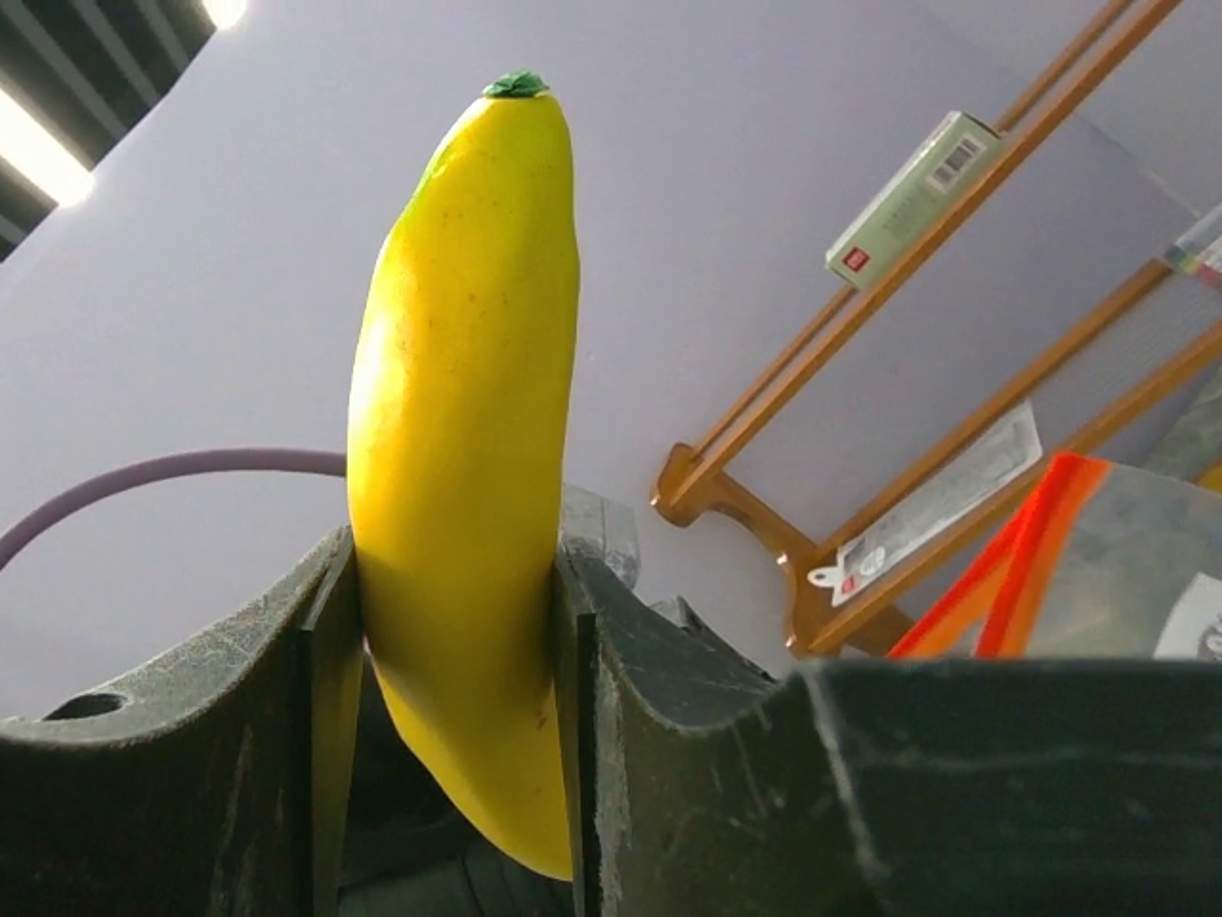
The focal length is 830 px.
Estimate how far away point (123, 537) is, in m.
0.74
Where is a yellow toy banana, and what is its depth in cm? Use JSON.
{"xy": [463, 325], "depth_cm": 11.1}
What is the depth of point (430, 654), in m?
0.12
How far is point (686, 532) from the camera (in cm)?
70.8
